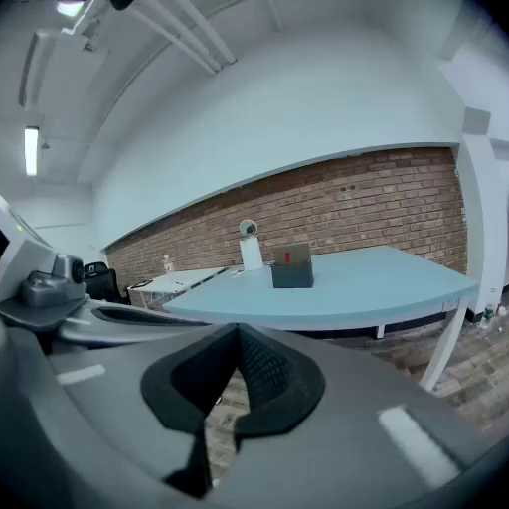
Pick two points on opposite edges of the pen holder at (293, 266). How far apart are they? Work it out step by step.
Actual size ≈ 14.9 cm
Edges: (272, 269), (311, 264)
Size in the image = √((311 - 272)² + (269 - 264)²) = 39 px
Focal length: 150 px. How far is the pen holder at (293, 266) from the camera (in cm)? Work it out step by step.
Distance = focal length · actual size / size in the image = 150 · 14.9 / 39 = 57.3 cm
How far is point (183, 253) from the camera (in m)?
1.573
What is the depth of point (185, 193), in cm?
127.6
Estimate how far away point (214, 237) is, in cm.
136.1
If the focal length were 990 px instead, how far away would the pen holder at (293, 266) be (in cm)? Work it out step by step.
Distance = focal length · actual size / size in the image = 990 · 14.9 / 39 = 378.2 cm
